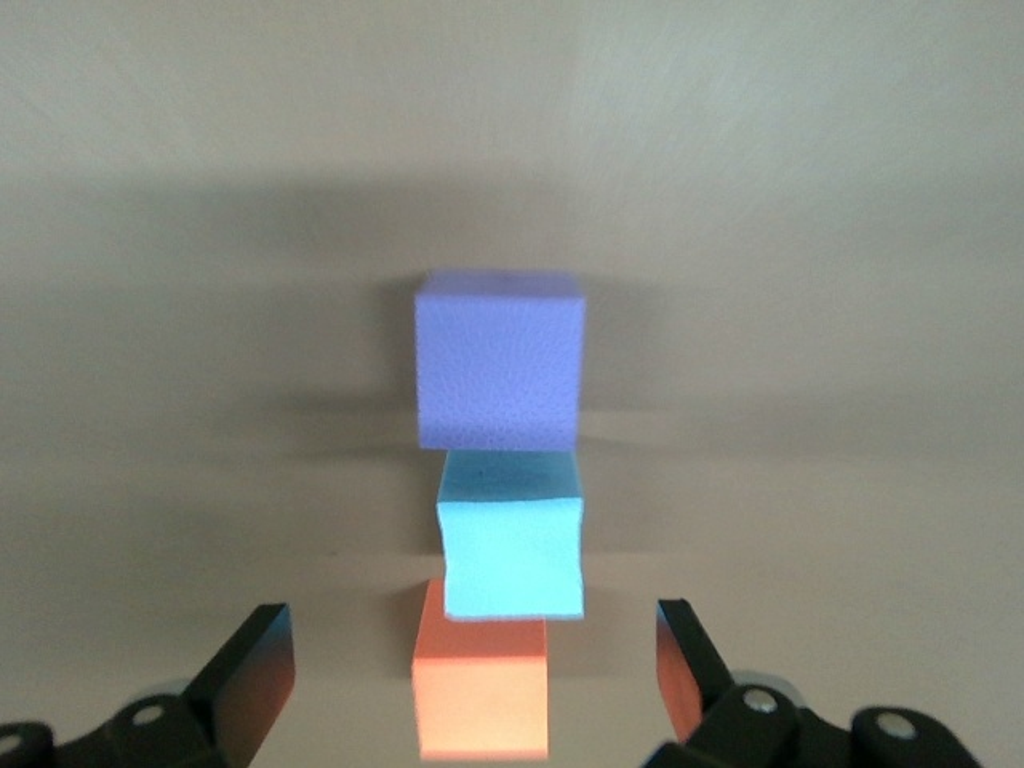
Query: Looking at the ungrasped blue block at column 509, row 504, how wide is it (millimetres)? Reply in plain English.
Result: Width-wise, the ungrasped blue block at column 509, row 504 comes in at 46 mm.
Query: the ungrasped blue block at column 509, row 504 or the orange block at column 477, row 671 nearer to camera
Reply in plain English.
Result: Between the ungrasped blue block at column 509, row 504 and the orange block at column 477, row 671, the one more in the foreground is the ungrasped blue block.
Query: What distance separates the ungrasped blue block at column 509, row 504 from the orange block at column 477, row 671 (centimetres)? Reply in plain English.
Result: A straight line from the ungrasped blue block at column 509, row 504 to the orange block at column 477, row 671 would be 11.5 cm long.
